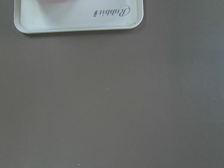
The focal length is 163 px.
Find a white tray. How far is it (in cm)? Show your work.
Pixel: (78, 15)
Edge pixels: (13, 16), (143, 16)
Size in pixels = 143 - 13 = 130 px
Physical size ≈ 31.1 cm
Depth = focal length * physical size / size in pixels = 163 * 31.1 / 130 = 39.0 cm
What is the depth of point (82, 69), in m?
0.382
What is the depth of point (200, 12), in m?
0.381
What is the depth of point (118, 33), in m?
0.385
